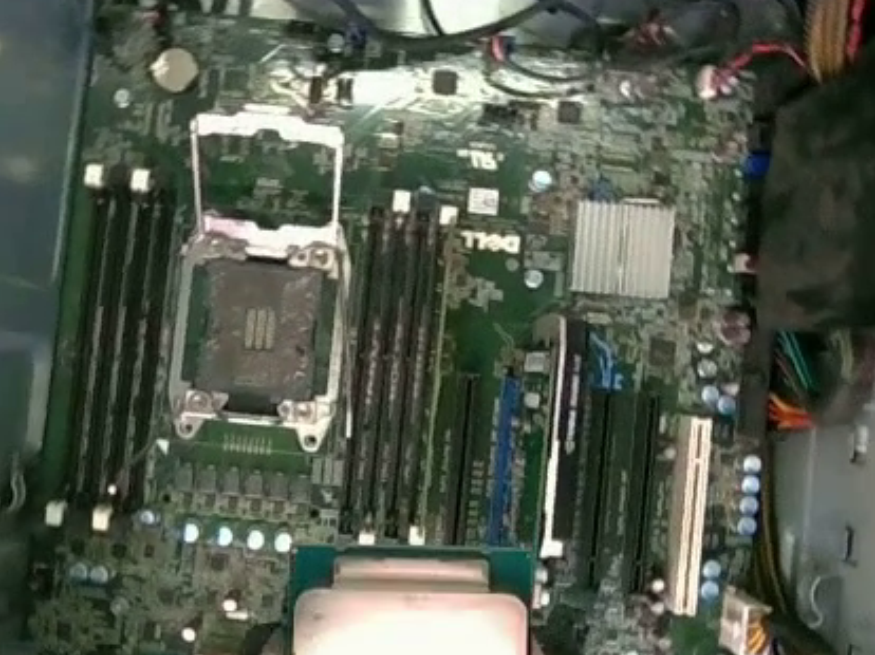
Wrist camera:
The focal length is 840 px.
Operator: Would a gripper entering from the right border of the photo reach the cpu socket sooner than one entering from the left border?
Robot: No.
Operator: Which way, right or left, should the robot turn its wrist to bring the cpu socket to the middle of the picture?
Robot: Left.
